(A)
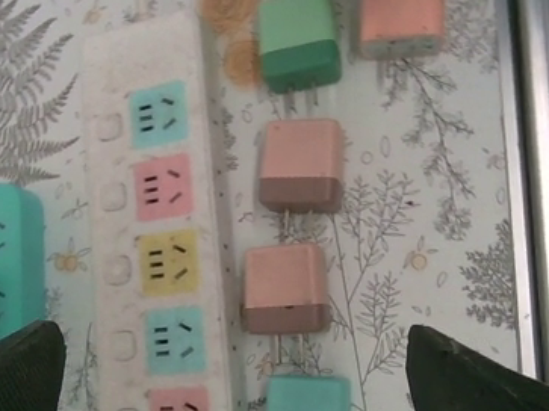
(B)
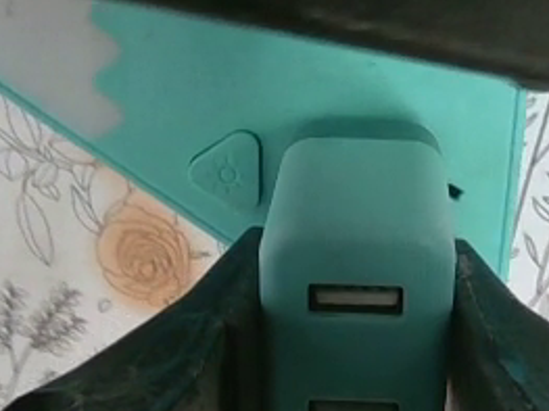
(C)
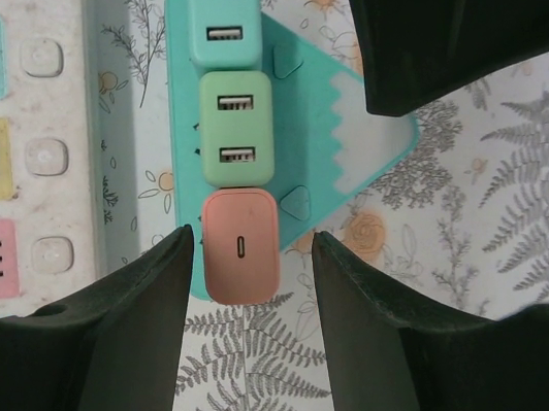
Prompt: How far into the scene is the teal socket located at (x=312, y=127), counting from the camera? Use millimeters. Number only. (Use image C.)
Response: 189

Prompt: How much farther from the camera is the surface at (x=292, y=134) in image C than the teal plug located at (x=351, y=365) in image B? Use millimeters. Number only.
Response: 77

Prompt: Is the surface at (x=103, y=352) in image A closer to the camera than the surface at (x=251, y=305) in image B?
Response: nope

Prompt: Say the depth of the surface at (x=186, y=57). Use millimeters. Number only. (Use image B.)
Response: 142

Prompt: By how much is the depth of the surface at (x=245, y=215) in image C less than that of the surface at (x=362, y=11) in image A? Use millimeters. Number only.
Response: 174

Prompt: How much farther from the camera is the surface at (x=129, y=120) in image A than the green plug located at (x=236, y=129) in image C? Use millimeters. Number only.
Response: 200

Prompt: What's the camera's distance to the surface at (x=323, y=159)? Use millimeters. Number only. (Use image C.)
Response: 191

